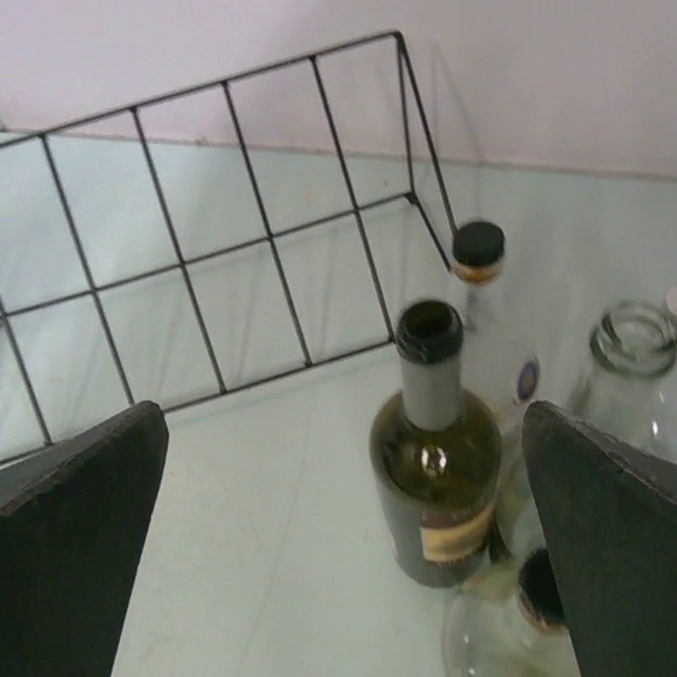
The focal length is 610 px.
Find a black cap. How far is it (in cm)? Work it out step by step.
Location: (477, 247)
Edge pixels: (453, 244), (504, 244)
Span in the image = 504 - 453 = 51 px
Physical span: about 2.6 cm
Depth = focal length * physical span / span in the image = 610 * 2.6 / 51 = 31.1 cm
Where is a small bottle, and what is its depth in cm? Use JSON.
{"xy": [502, 373], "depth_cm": 38.5}
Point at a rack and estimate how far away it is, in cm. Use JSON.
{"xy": [0, 313], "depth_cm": 69.3}
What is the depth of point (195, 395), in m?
0.60
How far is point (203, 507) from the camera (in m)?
0.53
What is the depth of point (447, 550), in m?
0.37
